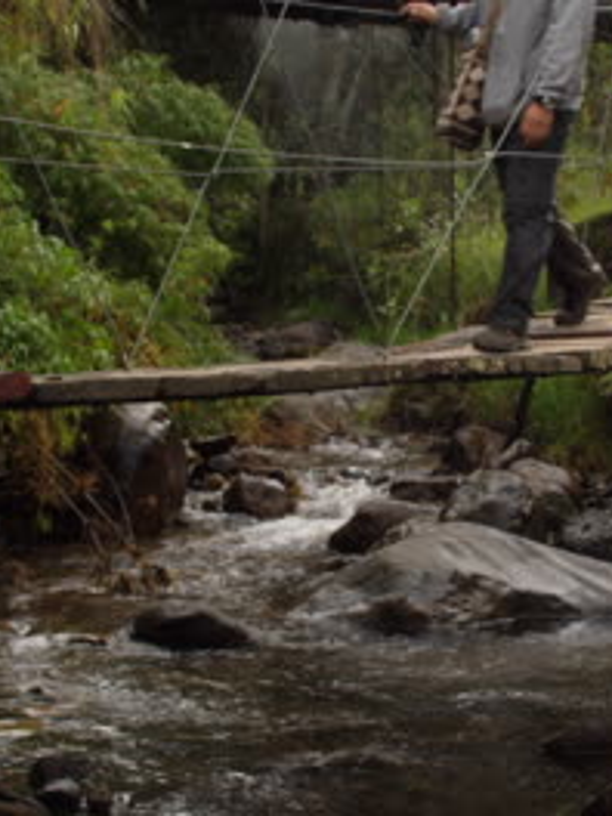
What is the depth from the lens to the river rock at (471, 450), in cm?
993.8
